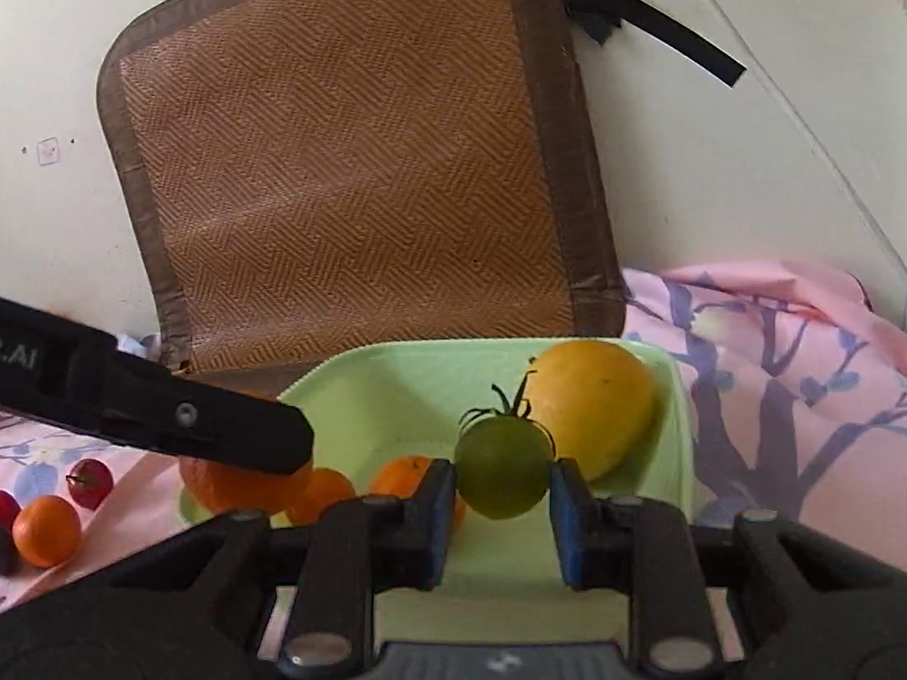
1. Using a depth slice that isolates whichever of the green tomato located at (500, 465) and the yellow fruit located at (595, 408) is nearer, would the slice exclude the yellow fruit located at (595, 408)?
yes
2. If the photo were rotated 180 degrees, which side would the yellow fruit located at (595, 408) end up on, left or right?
left
